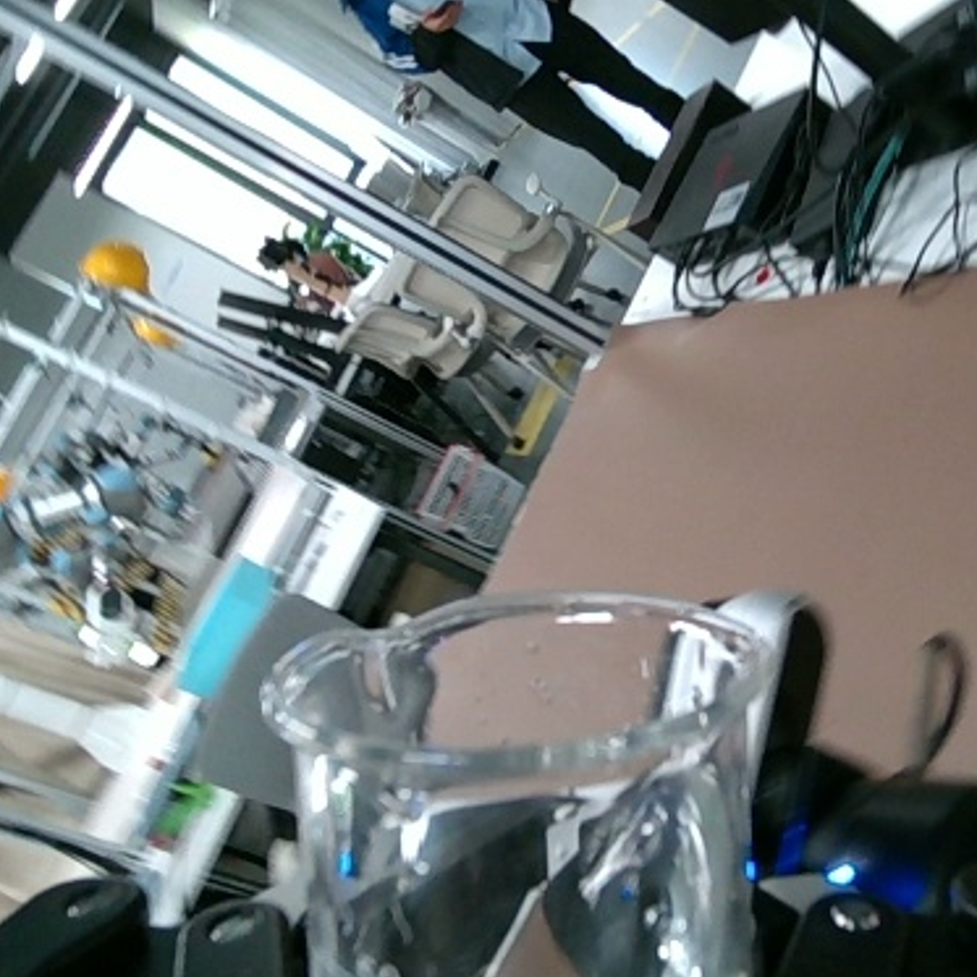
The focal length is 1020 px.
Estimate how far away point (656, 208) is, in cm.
134.8
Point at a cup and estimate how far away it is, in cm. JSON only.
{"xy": [522, 768], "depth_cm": 9.1}
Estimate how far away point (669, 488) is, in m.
1.042
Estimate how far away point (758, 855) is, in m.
0.289
